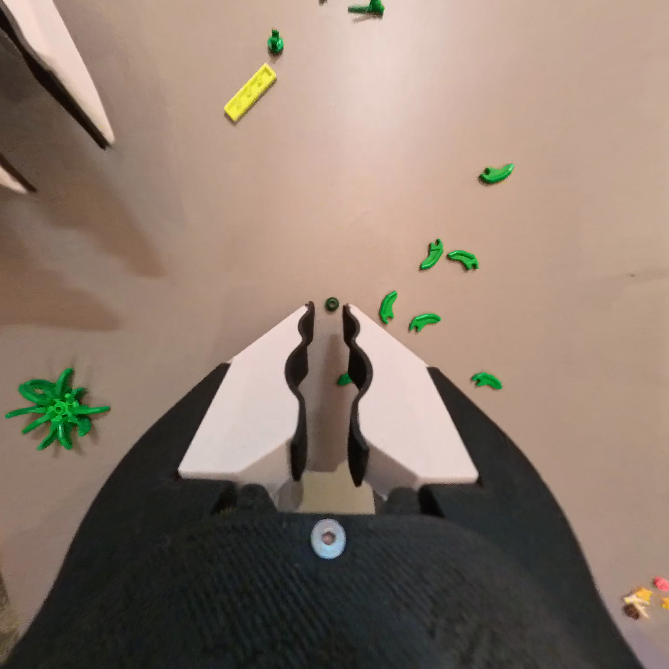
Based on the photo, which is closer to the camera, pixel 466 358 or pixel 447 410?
pixel 447 410

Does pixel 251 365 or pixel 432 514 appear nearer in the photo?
pixel 432 514

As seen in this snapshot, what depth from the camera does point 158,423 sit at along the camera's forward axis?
7.4 centimetres

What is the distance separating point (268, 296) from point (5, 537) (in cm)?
22.1

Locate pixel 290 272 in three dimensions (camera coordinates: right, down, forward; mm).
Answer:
(-26, -36, 171)

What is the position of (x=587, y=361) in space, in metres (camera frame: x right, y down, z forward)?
(0.158, 0.017, 0.188)

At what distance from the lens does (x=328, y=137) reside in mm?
163

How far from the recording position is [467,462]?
2.63 inches

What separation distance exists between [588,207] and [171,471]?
23.9 centimetres

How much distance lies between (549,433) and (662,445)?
7.8 centimetres

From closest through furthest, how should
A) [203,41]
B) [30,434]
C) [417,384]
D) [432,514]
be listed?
[432,514], [417,384], [203,41], [30,434]

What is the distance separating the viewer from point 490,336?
183 mm

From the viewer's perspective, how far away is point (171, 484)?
0.061m

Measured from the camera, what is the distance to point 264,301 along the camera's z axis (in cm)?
17.2

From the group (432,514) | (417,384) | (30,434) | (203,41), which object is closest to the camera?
(432,514)

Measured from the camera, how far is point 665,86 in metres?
0.169

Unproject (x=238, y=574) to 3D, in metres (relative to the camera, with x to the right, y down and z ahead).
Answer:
(-0.015, 0.037, 0.046)

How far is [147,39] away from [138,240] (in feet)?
0.333

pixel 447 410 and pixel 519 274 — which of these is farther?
pixel 519 274

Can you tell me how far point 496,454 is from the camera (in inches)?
2.70

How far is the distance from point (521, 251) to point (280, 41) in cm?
17.3

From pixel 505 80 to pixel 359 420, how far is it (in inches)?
8.02

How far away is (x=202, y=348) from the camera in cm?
17.3
